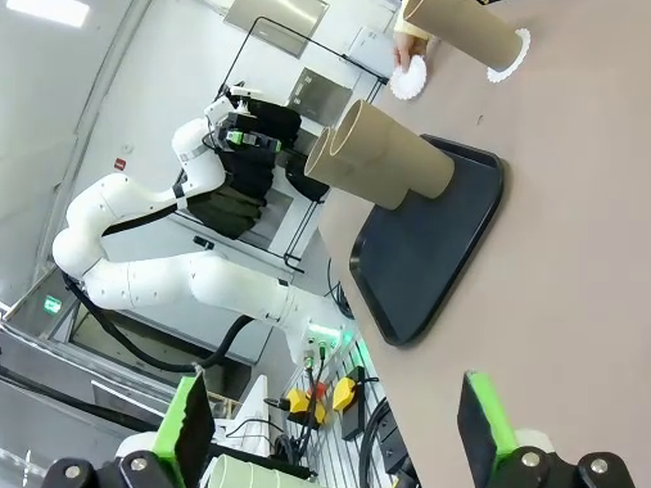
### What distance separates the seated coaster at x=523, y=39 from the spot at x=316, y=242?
4.0 m

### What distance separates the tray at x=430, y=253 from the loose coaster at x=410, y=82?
0.5 m

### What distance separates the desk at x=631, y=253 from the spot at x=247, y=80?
4.2 m

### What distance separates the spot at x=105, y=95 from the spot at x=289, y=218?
2.2 m

